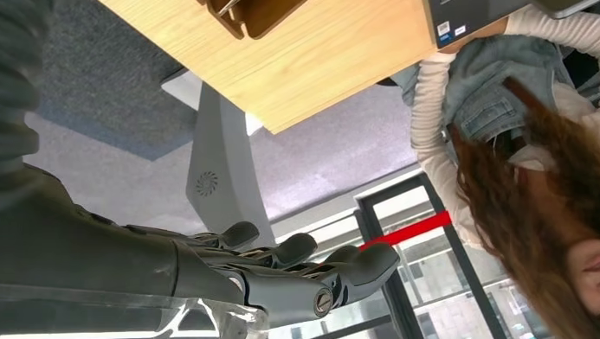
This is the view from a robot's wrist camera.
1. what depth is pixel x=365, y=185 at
3.50m
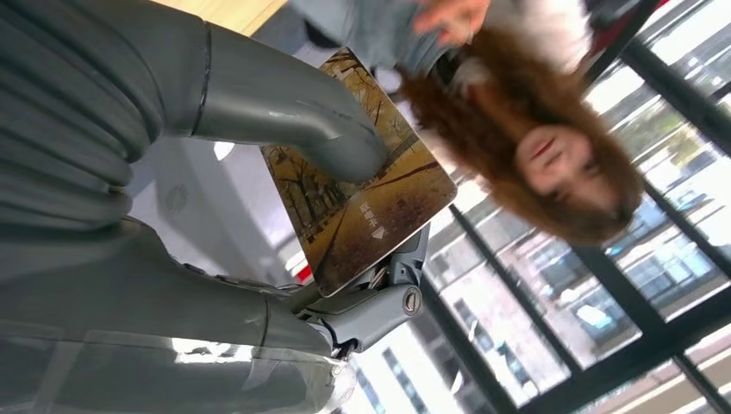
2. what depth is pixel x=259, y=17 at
0.58m
